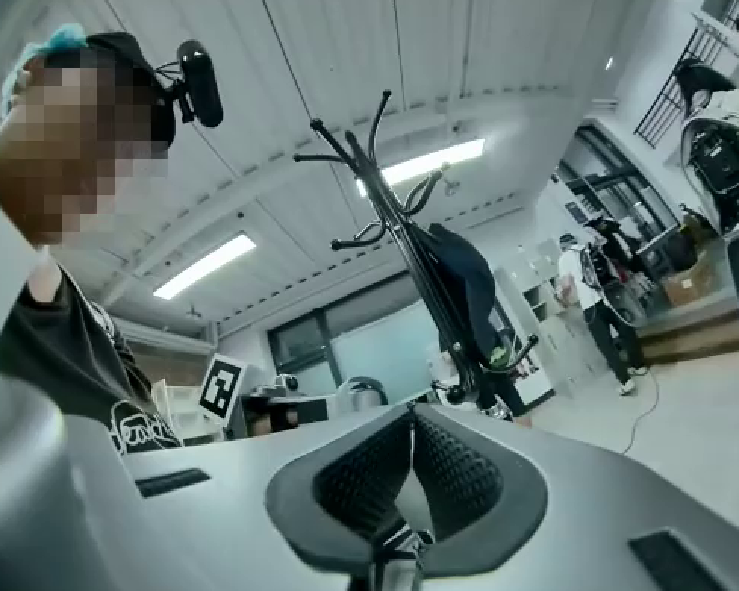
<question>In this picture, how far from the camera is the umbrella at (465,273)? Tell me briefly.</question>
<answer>Roughly 0.33 m.</answer>
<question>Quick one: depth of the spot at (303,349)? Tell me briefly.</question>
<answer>Around 3.61 m.</answer>
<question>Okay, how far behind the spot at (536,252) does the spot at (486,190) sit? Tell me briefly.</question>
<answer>About 0.39 m.</answer>
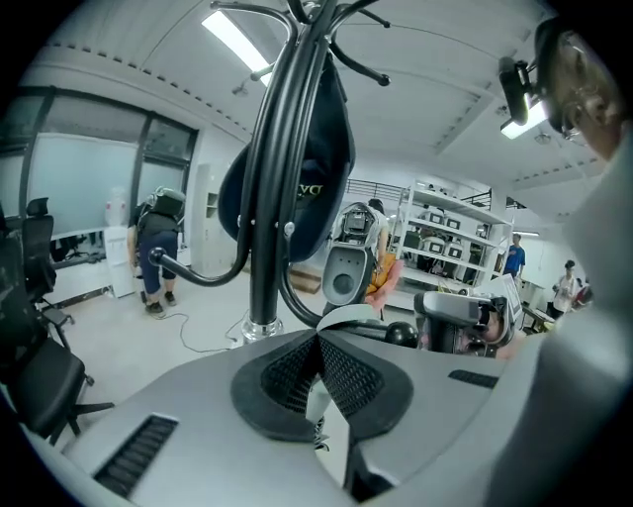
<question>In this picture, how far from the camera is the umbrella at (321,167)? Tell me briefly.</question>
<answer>Roughly 0.17 m.</answer>
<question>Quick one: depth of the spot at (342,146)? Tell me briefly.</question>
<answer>Around 0.14 m.</answer>
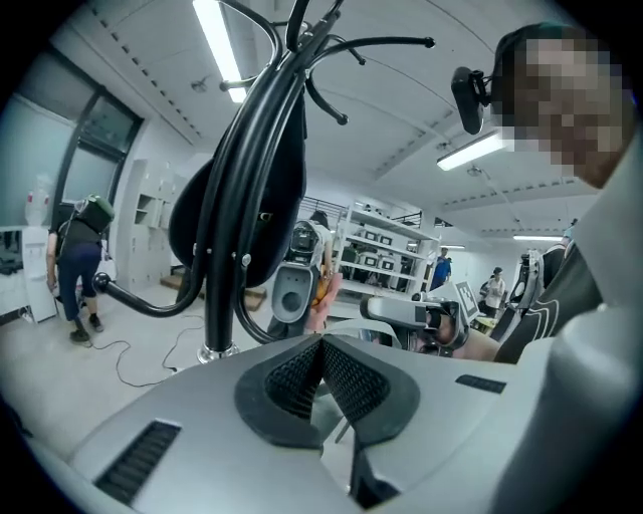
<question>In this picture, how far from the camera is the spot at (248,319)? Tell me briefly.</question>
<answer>Roughly 0.14 m.</answer>
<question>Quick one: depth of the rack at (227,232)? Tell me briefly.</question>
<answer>Around 0.13 m.</answer>
